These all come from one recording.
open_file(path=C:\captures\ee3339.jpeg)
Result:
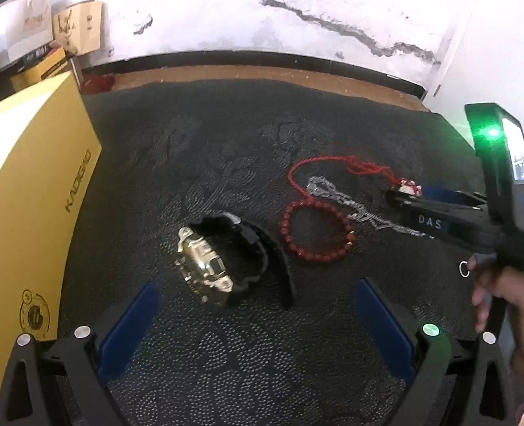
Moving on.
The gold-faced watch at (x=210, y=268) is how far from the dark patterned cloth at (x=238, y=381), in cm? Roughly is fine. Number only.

9

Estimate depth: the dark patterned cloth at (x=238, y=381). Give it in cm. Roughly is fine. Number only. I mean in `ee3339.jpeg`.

14

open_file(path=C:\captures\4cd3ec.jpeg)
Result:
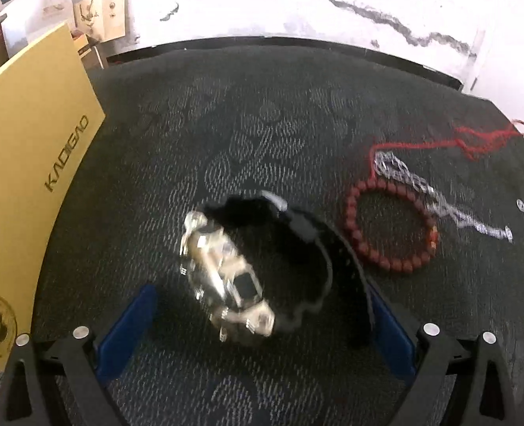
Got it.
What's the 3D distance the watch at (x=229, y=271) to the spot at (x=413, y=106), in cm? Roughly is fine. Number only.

26

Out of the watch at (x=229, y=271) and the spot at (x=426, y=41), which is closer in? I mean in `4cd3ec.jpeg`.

watch at (x=229, y=271)

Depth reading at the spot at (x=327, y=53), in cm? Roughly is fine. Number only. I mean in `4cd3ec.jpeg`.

26

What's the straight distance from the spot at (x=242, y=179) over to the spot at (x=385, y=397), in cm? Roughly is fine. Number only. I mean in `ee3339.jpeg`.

24

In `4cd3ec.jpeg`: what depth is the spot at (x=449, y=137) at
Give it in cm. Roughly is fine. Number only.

18

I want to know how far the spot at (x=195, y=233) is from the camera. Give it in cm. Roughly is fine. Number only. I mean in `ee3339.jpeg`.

15

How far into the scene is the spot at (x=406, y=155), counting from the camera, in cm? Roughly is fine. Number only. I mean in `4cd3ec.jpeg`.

16

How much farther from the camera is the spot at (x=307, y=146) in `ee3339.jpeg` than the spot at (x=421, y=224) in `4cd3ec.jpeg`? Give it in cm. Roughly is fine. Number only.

14

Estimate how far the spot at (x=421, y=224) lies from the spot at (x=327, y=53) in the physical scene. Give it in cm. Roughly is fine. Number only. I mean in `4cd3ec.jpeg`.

25

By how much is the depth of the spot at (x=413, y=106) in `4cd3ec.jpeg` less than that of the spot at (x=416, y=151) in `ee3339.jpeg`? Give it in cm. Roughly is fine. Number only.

9

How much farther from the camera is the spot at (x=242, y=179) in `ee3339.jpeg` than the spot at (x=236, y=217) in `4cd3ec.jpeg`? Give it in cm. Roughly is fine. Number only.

12

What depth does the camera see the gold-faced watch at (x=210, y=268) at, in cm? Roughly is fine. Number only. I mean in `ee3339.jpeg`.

14

